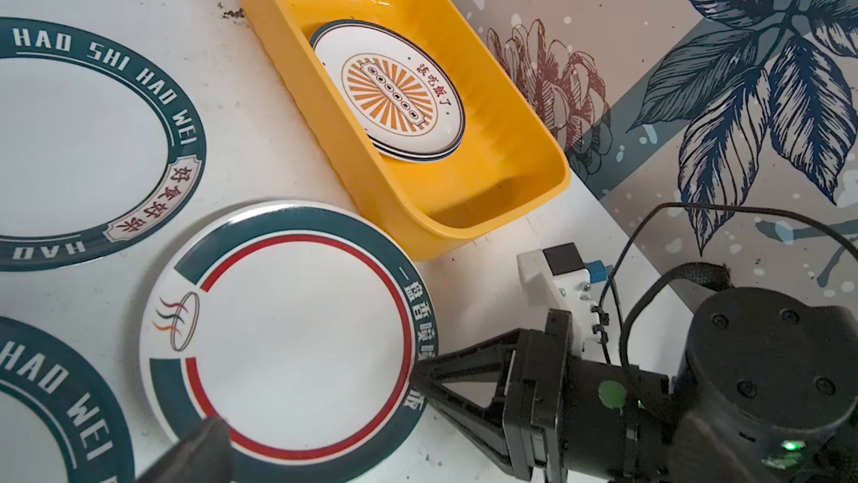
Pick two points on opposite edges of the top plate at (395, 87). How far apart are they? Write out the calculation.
True size ~ 18.6 cm
Edges: (352, 20), (441, 159)
Apparent size = sqrt((441 - 352)**2 + (159 - 20)**2) = 165 px
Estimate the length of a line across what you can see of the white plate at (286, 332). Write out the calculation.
True size ~ 18.2 cm
Edges: (173, 257), (410, 431)
Apparent size = sqrt((410 - 173)**2 + (431 - 257)**2) = 294 px
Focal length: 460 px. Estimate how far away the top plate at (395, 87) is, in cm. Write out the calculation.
Distance from the camera = focal length * true size / apparent size = 460 * 18.6 / 165 = 51.9 cm
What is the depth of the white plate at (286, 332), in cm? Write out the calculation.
Distance from the camera = focal length * true size / apparent size = 460 * 18.2 / 294 = 28.5 cm
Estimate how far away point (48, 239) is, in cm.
26.0
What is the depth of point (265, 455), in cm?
25.7
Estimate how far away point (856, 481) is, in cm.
18.9
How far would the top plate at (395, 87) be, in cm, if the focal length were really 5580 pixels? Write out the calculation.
Distance from the camera = focal length * true size / apparent size = 5580 * 18.6 / 165 = 629.0 cm
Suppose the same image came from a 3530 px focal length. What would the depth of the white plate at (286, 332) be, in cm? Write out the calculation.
Distance from the camera = focal length * true size / apparent size = 3530 * 18.2 / 294 = 218.5 cm
